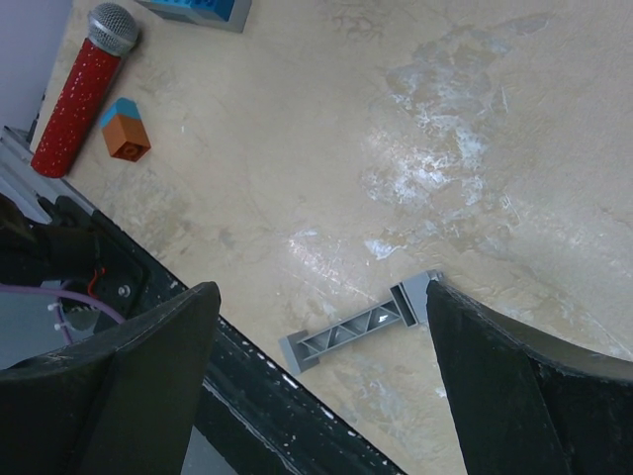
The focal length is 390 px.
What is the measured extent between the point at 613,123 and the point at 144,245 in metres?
0.44

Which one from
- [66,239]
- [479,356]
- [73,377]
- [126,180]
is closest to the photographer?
[73,377]

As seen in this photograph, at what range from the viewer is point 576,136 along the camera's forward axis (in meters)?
0.25

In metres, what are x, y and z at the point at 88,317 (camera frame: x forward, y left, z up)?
(0.479, 0.293, -0.091)

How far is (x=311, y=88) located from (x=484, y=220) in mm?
187

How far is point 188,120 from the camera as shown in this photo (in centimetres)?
41.4

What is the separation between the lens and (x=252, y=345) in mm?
367

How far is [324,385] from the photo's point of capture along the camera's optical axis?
0.33 meters

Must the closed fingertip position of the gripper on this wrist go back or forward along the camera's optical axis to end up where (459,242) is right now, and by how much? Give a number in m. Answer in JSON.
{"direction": "forward", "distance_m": 0.134}

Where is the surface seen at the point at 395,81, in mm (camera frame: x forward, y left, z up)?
(308, -56, 129)

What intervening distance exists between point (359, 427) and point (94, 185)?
42.7cm

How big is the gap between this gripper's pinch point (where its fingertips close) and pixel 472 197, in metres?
0.18

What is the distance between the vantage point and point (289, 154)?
0.35 meters

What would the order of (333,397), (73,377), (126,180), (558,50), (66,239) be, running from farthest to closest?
(126,180) > (66,239) > (333,397) > (558,50) > (73,377)

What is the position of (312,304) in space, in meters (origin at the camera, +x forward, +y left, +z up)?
(0.339, 0.011, -0.053)

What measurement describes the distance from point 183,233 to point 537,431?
39.5 cm

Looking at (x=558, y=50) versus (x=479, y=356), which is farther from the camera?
(x=558, y=50)

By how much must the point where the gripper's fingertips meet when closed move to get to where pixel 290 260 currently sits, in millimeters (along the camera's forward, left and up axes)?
(201, 29, 2)

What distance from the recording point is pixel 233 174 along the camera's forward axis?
384mm

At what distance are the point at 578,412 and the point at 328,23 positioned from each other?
1.166 feet

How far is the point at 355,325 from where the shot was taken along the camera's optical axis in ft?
0.99

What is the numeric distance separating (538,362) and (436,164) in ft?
0.78

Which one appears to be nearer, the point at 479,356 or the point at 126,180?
the point at 479,356

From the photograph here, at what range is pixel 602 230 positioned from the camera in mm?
242

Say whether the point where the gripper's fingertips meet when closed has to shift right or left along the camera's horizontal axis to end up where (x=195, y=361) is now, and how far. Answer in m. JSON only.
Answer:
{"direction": "left", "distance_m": 0.039}

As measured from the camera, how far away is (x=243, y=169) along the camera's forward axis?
377mm
